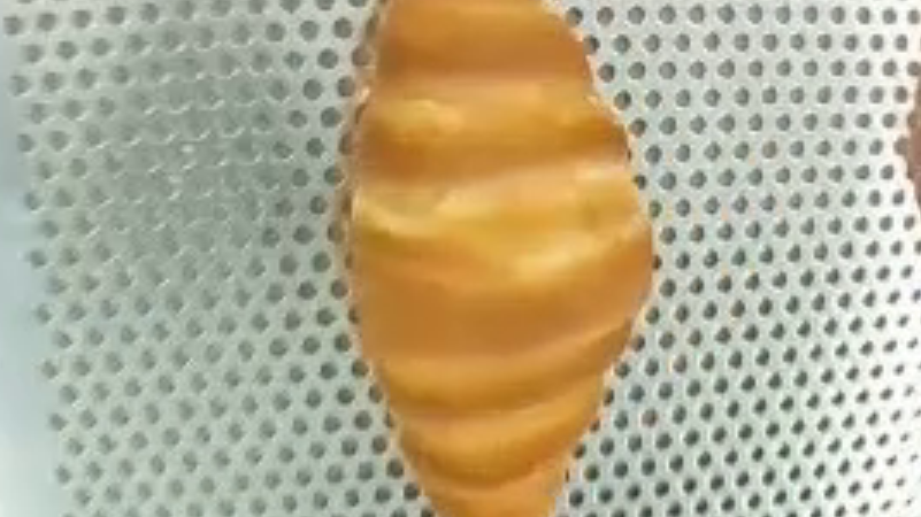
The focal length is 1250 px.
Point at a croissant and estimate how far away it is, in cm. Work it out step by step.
Position in the image: (498, 218)
Edges: (349, 260), (642, 211)
Size in the image = √((642 − 349)² + (260 − 211)²) = 297 px
Real size ≈ 6.6 cm
Depth = focal length × real size / size in the image = 1250 × 6.6 / 297 = 27.8 cm
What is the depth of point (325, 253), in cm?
30.4
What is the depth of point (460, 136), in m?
0.258
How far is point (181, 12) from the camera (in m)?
0.286
